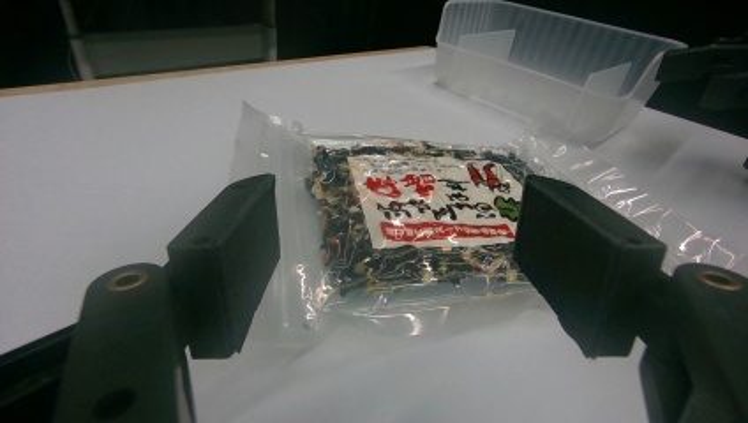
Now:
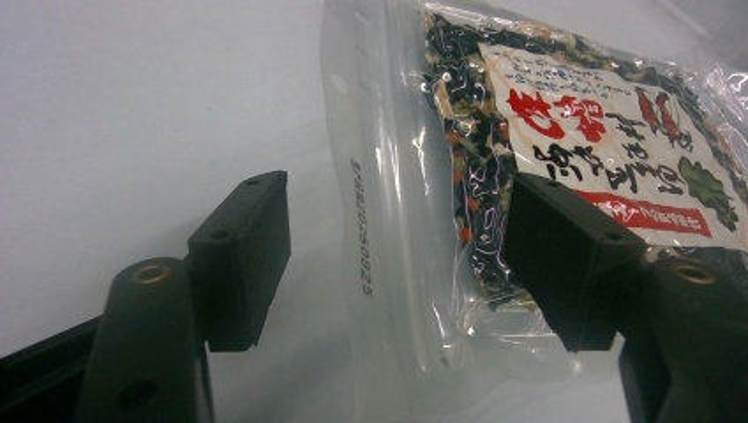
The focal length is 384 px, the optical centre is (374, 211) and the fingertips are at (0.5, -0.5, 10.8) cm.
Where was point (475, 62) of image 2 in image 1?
[342, 166]
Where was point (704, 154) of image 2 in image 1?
[519, 193]
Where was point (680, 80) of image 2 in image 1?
[512, 154]
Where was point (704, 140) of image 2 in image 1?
[520, 185]
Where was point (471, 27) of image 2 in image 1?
[344, 148]
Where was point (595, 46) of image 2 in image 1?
[438, 145]
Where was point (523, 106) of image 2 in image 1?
[376, 185]
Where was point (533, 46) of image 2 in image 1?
[388, 152]
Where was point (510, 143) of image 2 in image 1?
[360, 205]
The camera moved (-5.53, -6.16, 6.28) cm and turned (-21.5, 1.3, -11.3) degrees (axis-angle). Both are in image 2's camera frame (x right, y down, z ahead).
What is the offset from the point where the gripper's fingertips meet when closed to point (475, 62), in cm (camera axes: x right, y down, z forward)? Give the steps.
Same point in image 1: (342, 166)
Lens distortion: small
Corrected for the turn = (342, 166) rotated by (21.5, -1.3, 11.3) degrees = (355, -1)
Disparity in x = 355 - 475 = -120 px
Pixels from centre = 355 - 374 = -19 px
Depth = (focal length * move right - pixels from centre * move ahead) / disparity = (384 * (-5.53) - (-19) * 6.28) / (-120) = (-2123.52 - (-119.32)) / (-120) = -2004.2 / (-120) = 16.7 cm
Right of the camera = (x - centre x) * depth / focal length = (475 - 374) * 16.7 / 384 = 4.4 cm
Down from the camera = (y - centre y) * depth / focal length = (62 - 211) * 16.7 / 384 = -6.5 cm
From the fingertips = (right, down, depth) - fingertips = (4.4, -6.5, 16.7) - (0.5, -0.5, 10.8) = (3.9, -6.0, 5.9) cm
Would the fingertips close on that exact spot? no
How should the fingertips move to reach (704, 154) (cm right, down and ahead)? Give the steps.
Same point in image 1: (519, 193)
Lens distortion: small
Corrected for the turn = (519, 193) rotated by (21.5, -1.3, 11.3) degrees = (536, 72)
Disparity in x = 536 - 704 = -168 px
Pixels from centre = 536 - 374 = 162 px
Depth = (focal length * move right - pixels from centre * move ahead) / disparity = (384 * (-5.53) - 162 * 6.28) / (-168) = (-2123.52 - 1017.36) / (-168) = -3140.88 / (-168) = 18.7 cm
Right of the camera: about 16.3 cm
Down from the camera: about -2.8 cm
From the fingertips = (right, down, depth) - fingertips = (16.3, -2.8, 18.7) - (0.5, -0.5, 10.8) = (15.8, -2.3, 7.9) cm
Would the fingertips close on that exact spot? no
